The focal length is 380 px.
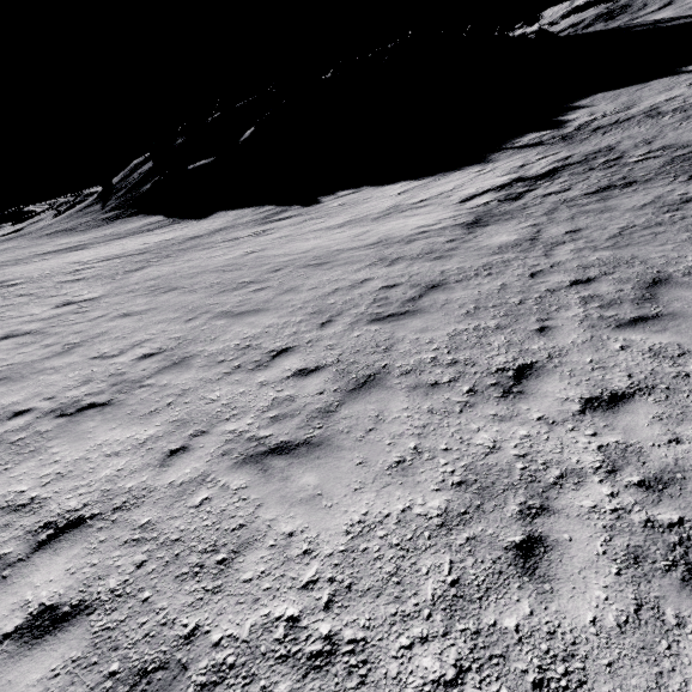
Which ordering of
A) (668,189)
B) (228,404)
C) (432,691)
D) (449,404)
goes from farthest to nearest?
(668,189)
(228,404)
(449,404)
(432,691)

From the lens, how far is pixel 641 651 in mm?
2488

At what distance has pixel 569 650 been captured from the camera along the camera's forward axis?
2539mm

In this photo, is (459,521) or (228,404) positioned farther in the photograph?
(228,404)

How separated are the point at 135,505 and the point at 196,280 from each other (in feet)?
36.8

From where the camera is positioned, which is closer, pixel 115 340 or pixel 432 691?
pixel 432 691

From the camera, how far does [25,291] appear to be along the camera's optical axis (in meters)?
18.6

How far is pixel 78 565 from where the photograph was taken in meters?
3.63

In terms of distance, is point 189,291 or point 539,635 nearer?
point 539,635

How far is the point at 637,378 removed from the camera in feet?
16.2

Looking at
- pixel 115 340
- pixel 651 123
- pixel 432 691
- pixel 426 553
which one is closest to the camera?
pixel 432 691

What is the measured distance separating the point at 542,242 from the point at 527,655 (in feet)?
34.0

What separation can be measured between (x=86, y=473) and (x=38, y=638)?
2.14 m

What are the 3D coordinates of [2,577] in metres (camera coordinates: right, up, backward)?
(-3.26, -2.19, -3.63)

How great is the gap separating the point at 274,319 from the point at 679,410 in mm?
7229

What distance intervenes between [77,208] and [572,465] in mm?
92656

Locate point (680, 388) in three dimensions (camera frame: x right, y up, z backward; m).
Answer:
(3.93, -0.49, -4.65)

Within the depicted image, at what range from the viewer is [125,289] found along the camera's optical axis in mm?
15058

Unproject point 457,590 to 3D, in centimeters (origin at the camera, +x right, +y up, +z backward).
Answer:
(83, -182, -296)

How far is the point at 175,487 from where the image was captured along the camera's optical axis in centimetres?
441

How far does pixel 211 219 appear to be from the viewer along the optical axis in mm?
34591

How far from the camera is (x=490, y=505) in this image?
3.60 meters

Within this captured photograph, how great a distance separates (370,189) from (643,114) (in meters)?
16.8
